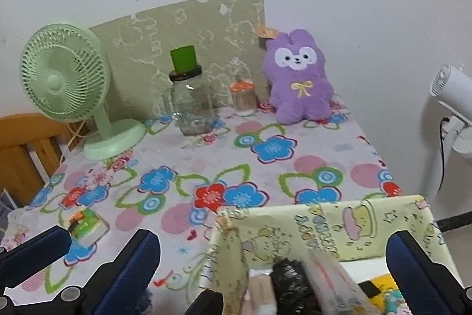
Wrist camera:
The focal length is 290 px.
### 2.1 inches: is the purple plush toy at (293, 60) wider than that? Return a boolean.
True

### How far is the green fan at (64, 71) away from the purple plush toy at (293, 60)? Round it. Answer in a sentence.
distance from the green fan at (64, 71) to the purple plush toy at (293, 60) is roughly 18 inches

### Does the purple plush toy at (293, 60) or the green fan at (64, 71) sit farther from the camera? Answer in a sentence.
Between the purple plush toy at (293, 60) and the green fan at (64, 71), the greater distance from the camera belongs to the purple plush toy.

